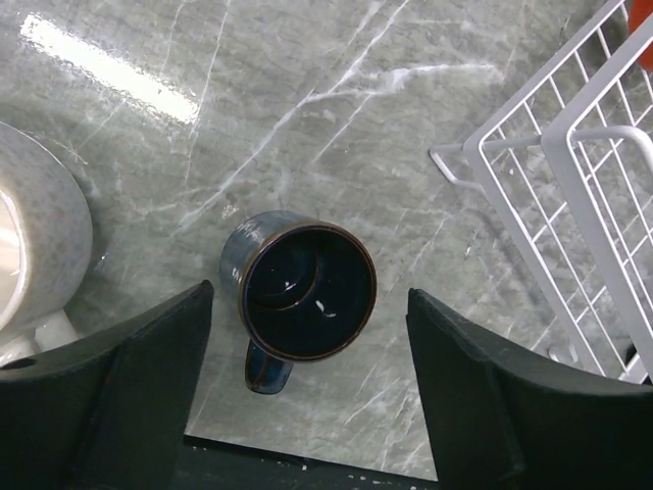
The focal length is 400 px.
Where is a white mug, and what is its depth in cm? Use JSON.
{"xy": [46, 229], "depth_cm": 13.4}
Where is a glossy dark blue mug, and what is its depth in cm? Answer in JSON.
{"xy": [298, 275], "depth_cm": 23.8}
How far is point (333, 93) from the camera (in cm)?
24.5
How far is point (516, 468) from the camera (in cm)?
6.7
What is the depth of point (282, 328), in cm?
19.9
